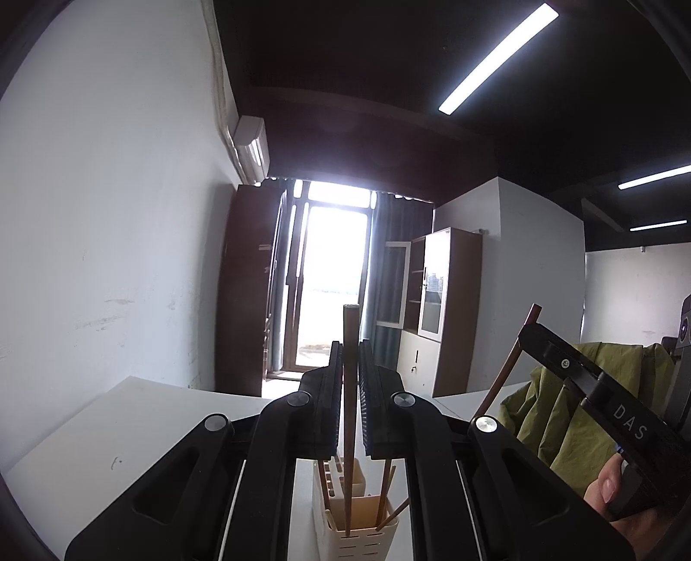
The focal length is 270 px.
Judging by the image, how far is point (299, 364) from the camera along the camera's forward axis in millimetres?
3265

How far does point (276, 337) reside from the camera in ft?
10.001

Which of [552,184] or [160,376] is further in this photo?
[552,184]

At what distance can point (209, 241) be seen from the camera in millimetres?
1679

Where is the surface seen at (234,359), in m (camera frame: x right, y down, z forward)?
(-0.999, 0.634, 2.078)

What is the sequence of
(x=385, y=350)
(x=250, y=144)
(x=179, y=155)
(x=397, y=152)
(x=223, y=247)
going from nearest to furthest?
(x=179, y=155) < (x=250, y=144) < (x=223, y=247) < (x=397, y=152) < (x=385, y=350)

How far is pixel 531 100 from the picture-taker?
1512 millimetres

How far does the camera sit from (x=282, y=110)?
83.36 inches

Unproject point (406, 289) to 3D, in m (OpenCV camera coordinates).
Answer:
(0.649, 0.041, 3.031)

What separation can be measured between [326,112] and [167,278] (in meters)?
2.100

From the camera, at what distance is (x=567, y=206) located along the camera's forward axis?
7.709 ft

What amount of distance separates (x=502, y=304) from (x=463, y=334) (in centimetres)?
45.9

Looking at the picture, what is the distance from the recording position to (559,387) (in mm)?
446

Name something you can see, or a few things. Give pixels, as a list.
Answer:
- cream slotted holder (359, 540)
- dark brown chopstick (349, 432)
- white table (108, 445)

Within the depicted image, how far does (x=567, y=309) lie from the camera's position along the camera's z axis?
2235 mm

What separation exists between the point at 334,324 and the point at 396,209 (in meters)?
1.673

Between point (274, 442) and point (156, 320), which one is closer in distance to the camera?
point (274, 442)

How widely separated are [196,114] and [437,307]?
2.383m
